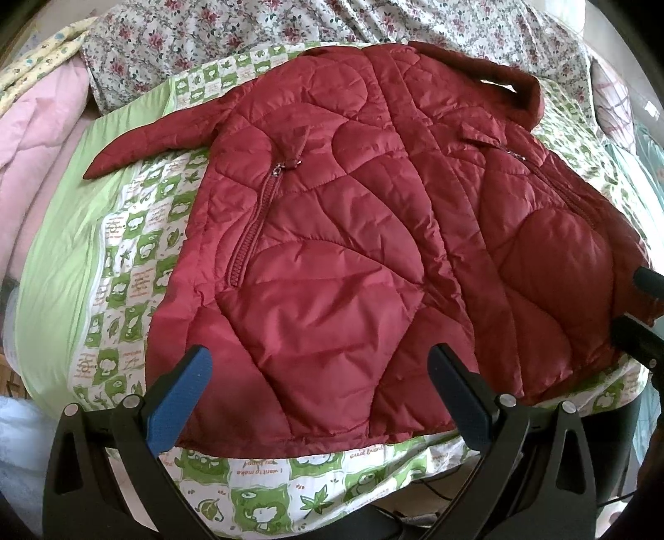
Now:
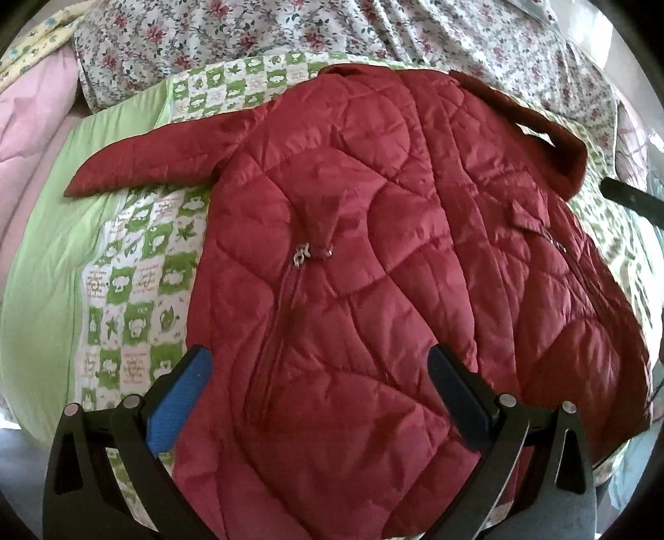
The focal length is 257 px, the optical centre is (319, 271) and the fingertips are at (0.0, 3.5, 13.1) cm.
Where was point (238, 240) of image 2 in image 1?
[230, 166]
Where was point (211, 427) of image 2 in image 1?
[195, 284]
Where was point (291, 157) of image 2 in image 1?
[272, 111]
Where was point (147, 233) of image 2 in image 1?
[159, 185]
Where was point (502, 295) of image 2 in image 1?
[457, 185]
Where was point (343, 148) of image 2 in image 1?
[312, 102]
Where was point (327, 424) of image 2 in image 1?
[298, 280]
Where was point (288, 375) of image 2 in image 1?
[265, 243]
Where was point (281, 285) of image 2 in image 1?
[263, 187]
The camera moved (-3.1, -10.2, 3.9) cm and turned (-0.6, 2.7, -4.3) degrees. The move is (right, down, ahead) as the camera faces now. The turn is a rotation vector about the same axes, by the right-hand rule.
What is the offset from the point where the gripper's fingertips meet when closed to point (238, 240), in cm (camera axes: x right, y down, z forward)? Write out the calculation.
Same point in image 1: (230, 166)
Lens distortion: too large to triangulate
Depth: about 21.2 cm
Right of the camera: about -7.0 cm
Down from the camera: about -2.7 cm
From the fingertips = (right, down, depth) - fingertips = (-7.0, -2.7, 21.2) - (0.0, 3.5, 13.1) = (-7.0, -6.2, 8.1) cm
Would the fingertips close on that exact spot? no
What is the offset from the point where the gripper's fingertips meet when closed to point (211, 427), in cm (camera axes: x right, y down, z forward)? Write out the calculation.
Same point in image 1: (195, 284)
Lens distortion: too large to triangulate
Depth: about 13.8 cm
Right of the camera: about -7.3 cm
Down from the camera: about 10.4 cm
From the fingertips = (right, down, depth) - fingertips = (-7.3, 10.4, 13.8) - (0.0, 3.5, 13.1) = (-7.3, 6.9, 0.7) cm
Would the fingertips close on that exact spot? no
